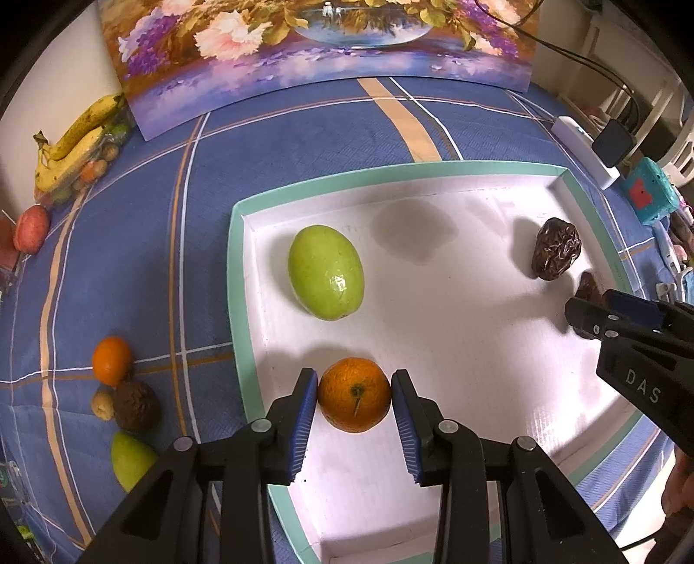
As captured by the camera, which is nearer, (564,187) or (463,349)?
(463,349)

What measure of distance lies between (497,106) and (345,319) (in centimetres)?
34.6

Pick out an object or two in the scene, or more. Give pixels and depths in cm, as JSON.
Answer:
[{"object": "tray", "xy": [243, 278], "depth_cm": 14.4}]

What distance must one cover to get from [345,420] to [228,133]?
0.276 m

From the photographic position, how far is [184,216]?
0.177 metres

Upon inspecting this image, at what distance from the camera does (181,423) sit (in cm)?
13.3

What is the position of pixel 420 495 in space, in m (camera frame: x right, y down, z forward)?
(0.040, 0.109, 0.121)

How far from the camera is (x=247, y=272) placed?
0.490ft

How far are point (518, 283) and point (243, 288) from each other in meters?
0.179

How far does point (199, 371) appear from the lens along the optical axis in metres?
0.145

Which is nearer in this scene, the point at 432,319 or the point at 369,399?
the point at 369,399

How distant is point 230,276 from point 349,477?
0.418ft

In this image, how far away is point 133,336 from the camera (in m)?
0.149

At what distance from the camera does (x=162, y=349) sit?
0.486 ft

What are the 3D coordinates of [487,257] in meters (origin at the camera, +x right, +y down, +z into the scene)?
(0.095, -0.033, 0.165)

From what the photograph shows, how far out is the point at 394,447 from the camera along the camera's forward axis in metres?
0.130

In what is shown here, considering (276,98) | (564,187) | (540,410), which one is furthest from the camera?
(276,98)

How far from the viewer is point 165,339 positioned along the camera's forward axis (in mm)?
150
